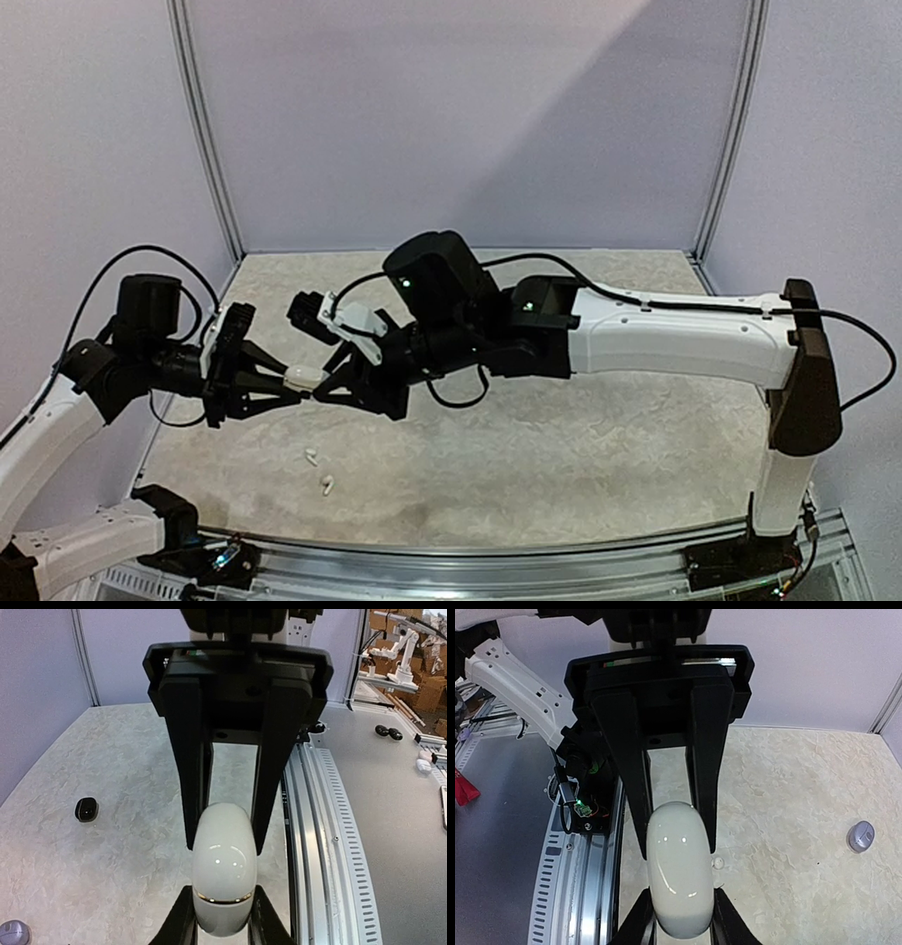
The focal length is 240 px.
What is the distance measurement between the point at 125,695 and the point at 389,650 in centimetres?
123.9

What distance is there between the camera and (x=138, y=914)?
0.292 meters

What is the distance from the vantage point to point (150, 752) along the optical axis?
0.588m

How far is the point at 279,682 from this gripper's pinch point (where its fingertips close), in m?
0.095

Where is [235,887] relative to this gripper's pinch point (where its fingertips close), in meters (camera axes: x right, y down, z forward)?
(0.004, -0.017, -0.024)

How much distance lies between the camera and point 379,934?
9.48 inches

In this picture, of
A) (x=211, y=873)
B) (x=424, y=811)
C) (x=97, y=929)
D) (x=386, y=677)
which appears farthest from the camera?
(x=386, y=677)

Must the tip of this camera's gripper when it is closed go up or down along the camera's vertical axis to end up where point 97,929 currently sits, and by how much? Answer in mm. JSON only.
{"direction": "down", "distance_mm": 176}

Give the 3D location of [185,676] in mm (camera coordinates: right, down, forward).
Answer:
(-16, -45, 101)

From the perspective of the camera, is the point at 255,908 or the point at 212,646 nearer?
the point at 255,908

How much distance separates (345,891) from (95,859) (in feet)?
1.365

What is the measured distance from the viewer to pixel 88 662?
791 mm

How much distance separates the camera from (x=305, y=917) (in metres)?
0.282

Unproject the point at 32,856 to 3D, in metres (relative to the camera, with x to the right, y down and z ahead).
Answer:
(-0.375, 0.163, 0.349)

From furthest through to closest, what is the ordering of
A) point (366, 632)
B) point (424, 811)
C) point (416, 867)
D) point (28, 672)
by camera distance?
point (366, 632) → point (28, 672) → point (424, 811) → point (416, 867)

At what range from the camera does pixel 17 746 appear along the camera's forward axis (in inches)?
20.48

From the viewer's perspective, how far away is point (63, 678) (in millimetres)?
690

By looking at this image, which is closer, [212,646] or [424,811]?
[212,646]

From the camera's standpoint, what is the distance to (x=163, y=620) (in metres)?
0.676

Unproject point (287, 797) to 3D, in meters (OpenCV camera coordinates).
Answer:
(0.133, 0.048, 0.469)

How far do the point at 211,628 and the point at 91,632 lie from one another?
0.949 metres

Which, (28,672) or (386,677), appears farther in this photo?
(386,677)

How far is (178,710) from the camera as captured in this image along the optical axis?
10.1cm

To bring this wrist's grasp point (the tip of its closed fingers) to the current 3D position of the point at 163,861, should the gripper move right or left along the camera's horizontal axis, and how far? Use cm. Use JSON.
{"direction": "left", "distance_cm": 9.4}

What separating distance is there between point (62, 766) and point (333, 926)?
71.6cm

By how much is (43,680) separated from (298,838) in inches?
33.78

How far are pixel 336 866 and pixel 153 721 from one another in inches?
25.12
